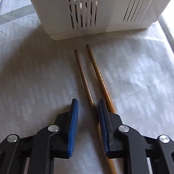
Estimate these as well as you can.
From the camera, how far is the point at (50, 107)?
About 13.2 centimetres.
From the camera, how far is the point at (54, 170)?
About 11.9 centimetres.
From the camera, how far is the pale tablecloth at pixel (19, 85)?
About 13.6 centimetres.
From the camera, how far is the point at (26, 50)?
About 14.5 centimetres.
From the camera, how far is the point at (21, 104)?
About 13.2 centimetres.
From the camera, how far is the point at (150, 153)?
About 6.7 centimetres.
